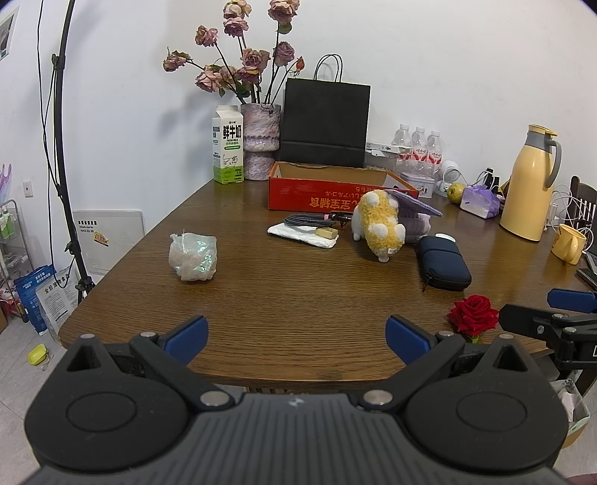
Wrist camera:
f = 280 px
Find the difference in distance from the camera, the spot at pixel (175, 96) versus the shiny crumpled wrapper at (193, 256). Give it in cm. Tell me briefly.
by 52.2 cm
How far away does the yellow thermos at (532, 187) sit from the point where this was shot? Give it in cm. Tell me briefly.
Somewhere near 52.8 cm.
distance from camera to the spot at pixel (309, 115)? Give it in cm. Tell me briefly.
The spot at pixel (309, 115) sits about 77.0 cm away.
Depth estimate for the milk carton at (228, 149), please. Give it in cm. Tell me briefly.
Close to 76.5 cm.
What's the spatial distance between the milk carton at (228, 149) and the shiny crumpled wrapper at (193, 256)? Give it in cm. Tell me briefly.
Somewhere around 55.4 cm.
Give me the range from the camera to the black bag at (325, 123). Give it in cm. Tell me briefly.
That's 77.8 cm.
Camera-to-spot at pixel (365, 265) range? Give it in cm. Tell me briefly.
Maybe 40.2 cm.
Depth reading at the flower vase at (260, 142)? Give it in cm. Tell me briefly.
Maybe 79.1 cm.
